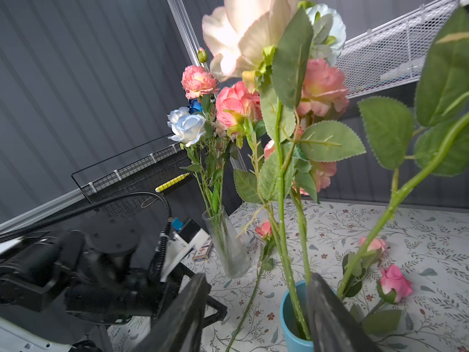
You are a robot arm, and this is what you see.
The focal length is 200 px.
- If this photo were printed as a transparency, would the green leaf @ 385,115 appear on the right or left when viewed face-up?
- right
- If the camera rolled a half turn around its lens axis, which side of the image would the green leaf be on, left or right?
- left
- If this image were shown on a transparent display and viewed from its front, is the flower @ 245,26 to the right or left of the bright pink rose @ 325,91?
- left
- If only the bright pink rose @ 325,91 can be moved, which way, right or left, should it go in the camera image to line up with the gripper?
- left
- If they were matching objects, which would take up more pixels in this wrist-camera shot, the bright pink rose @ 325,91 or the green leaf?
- the green leaf
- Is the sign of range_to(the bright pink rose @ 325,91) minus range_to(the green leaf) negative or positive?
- positive
